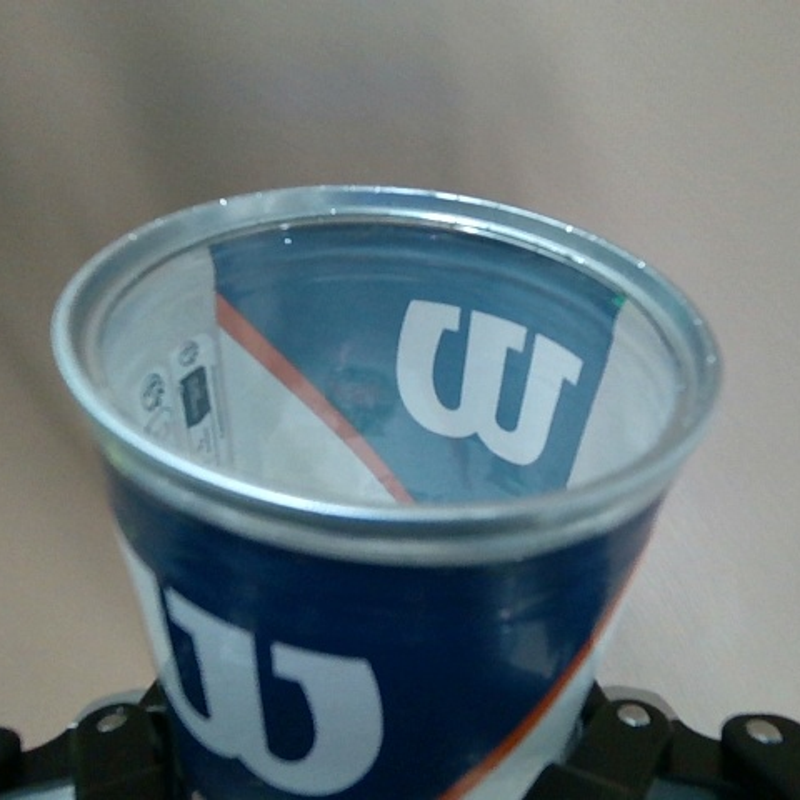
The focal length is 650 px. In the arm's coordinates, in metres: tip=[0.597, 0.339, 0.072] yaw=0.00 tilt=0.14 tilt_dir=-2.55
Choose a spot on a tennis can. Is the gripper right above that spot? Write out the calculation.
Tennis can: pixel (387, 550)
Going straight down, the gripper lands at: (415, 530)
Error right in the image ≈ 0.015 m (as if seen from straight overhead; perspective puts the point's pixel left of the landing spot)
Error up in the image ≈ 0.056 m (as if seen from straight overhead; perspective puts the point's pixel below the landing spot)
Image right, in the arm's axes = (cos(yaw), sin(yaw)) = (cos(0.00), sin(0.00)) = (1.000, 0.000)
Image up, in the arm's axes = (-sin(yaw), cos(yaw)) = (0.000, 1.000)
Move = error right * image right + error up * image up = 0.015 * (1.000, 0.000) + 0.056 * (0.000, 1.000) = (0.015, 0.056) m
New position = tip + move = (0.597, 0.339) + (0.015, 0.056) = (0.612, 0.395) m
Distance to move = sqrt(0.015^2 + 0.056^2) = 0.058 m
Lined up (within 0.02 m)? 0.058 >= 0.02, so no
